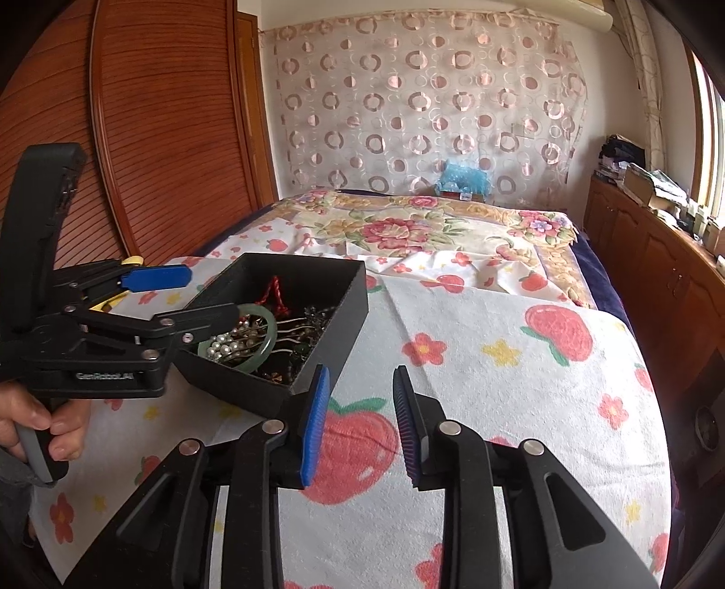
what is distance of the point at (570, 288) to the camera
69.5 centimeters

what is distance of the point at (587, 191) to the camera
139.6 centimeters

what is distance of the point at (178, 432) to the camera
16.7 centimeters

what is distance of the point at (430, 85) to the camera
139.1 centimeters

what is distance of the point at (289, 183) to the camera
215.8 centimeters

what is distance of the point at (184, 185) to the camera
84.8 centimeters

